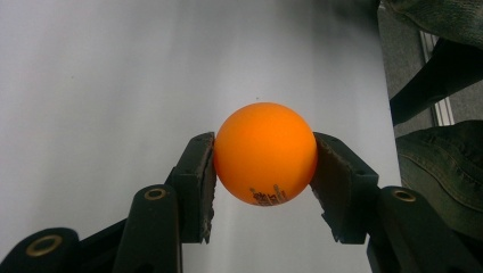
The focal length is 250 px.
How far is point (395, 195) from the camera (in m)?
0.067
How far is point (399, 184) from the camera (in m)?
0.203
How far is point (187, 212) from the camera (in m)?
0.070
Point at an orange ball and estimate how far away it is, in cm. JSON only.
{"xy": [265, 146], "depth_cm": 7.1}
